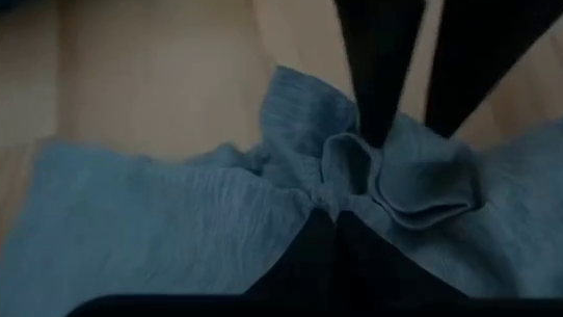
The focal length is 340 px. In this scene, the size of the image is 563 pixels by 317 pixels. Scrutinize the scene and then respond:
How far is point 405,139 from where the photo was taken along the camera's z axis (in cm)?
14.0

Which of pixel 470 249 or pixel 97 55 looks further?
pixel 97 55

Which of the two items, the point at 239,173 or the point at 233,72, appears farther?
the point at 233,72

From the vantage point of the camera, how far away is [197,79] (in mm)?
215

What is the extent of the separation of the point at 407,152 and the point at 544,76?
0.364 ft

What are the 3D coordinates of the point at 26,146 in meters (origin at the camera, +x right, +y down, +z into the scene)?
(-0.159, -0.008, 0.219)

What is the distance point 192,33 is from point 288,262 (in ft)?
0.65

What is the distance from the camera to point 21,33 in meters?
0.25

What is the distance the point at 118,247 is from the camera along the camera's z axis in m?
0.17

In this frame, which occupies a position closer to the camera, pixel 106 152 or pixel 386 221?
pixel 386 221

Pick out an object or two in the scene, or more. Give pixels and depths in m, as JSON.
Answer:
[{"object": "garment", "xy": [316, 201], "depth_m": 0.147}]

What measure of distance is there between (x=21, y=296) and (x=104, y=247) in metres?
0.05

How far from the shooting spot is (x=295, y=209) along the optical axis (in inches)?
6.07

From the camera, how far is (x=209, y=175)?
0.17 metres

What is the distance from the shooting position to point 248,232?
0.16m

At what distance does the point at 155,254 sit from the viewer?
17.0cm

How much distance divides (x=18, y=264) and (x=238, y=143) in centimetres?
13.2

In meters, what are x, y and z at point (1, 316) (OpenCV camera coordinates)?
(-0.141, 0.080, 0.176)
